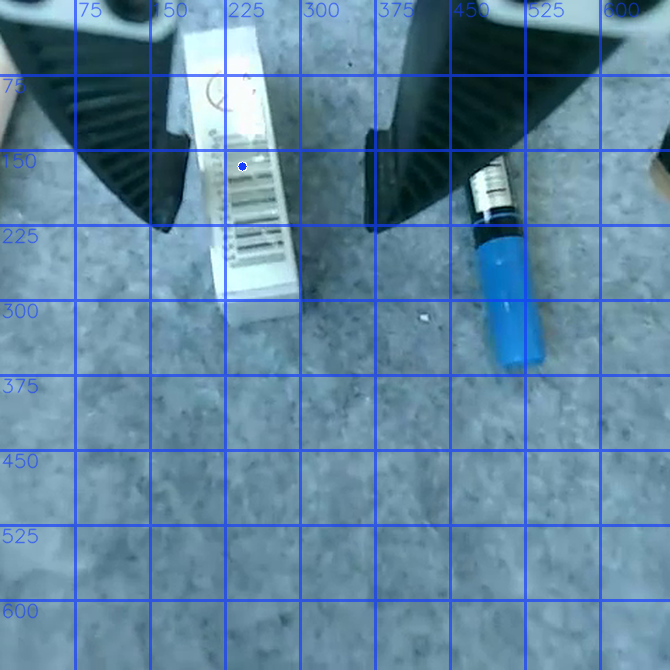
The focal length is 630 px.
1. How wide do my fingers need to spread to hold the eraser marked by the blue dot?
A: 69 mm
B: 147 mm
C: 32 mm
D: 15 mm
D
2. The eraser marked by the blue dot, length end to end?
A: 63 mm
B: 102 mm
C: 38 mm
A
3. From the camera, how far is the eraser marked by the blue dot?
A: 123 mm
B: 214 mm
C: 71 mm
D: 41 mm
A
